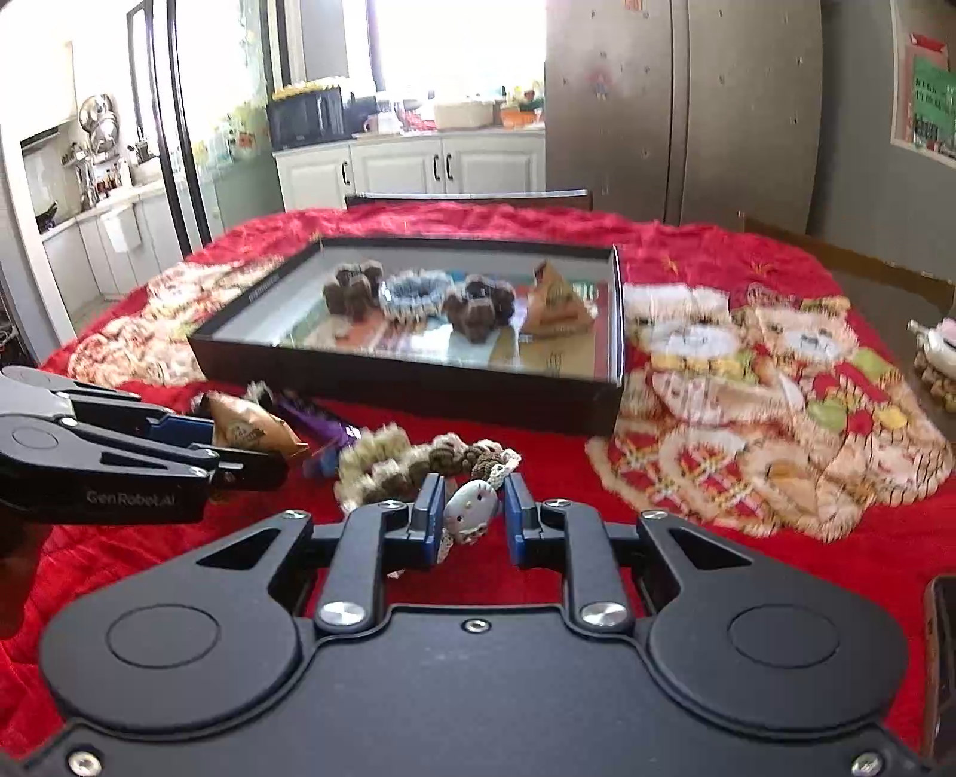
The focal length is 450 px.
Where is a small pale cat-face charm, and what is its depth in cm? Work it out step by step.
Location: (472, 505)
Edge pixels: (449, 533), (494, 488)
Apparent size = sqrt((494 - 449)^2 + (533 - 488)^2) = 64 px
Real size ≈ 1.9 cm
Distance from the camera = focal length * real size / apparent size = 450 * 1.9 / 64 = 13.4 cm
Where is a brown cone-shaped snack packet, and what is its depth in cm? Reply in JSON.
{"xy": [247, 427], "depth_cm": 19.3}
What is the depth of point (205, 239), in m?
1.672
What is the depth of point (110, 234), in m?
2.082
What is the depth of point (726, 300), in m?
0.372
